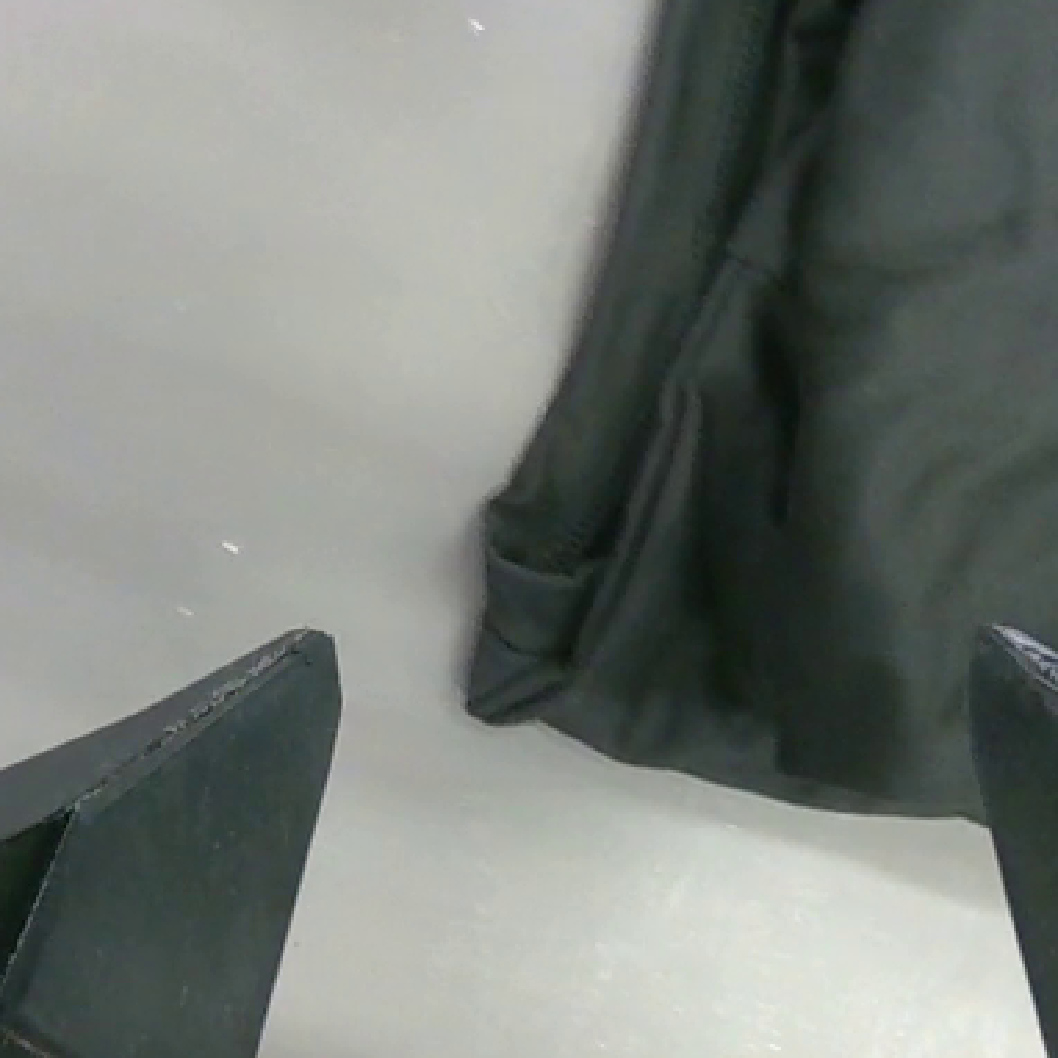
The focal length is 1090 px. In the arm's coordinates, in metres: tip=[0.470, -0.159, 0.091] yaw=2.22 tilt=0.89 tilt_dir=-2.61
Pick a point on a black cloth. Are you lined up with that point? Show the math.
Black cloth: pixel (1053, 294)
Where the gripper would land if lowered vertically: (611, 626)
Error right in the picture: about 0.080 m
Error up in the picture: about 0.060 m
Picture right, in the arm's axes = (cos(yaw), sin(yaw)) = (cos(2.22), sin(2.22)) = (-0.605, 0.797)
Picture up, in the arm's axes = (-sin(yaw), cos(yaw)) = (-0.797, -0.605)
Move = error right * picture right + error up * picture up = 0.080 * (-0.605, 0.797) + 0.060 * (-0.797, -0.605) = (-0.096, 0.027) m
Target = tip + move = (0.470, -0.159) + (-0.096, 0.027) = (0.374, -0.132) m
Distance to move = sqrt((-0.096)^2 + 0.027^2) = 0.100 m
Lined up (within 0.02 m)? 0.100 >= 0.02, so no
